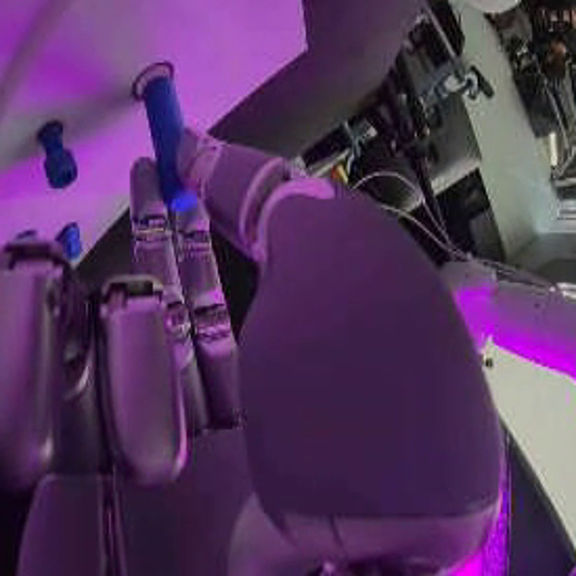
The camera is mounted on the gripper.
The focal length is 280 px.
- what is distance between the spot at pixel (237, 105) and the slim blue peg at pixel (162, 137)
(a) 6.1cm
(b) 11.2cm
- b
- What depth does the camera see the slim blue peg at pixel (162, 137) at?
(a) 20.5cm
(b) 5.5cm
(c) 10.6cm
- c
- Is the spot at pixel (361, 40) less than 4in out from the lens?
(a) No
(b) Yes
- a
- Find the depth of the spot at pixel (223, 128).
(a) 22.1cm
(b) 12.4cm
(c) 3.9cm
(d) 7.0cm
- a
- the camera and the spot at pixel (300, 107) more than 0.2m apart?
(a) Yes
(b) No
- a
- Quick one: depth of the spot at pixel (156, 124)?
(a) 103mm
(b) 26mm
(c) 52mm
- a
